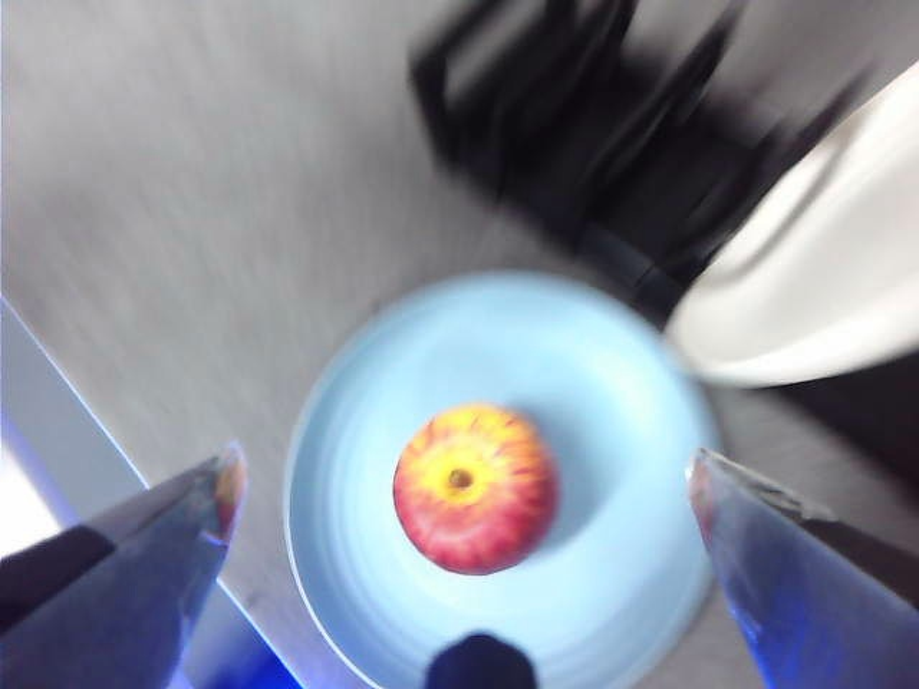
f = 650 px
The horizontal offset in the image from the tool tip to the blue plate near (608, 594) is 6.1 cm to the right.
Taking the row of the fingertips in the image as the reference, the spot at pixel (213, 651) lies below it.
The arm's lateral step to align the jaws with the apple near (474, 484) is 0.2 cm to the right.
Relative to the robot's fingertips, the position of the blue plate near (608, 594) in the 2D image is lower.
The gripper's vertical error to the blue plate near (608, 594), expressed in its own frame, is 13.7 cm down.
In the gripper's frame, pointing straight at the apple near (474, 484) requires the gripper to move down.
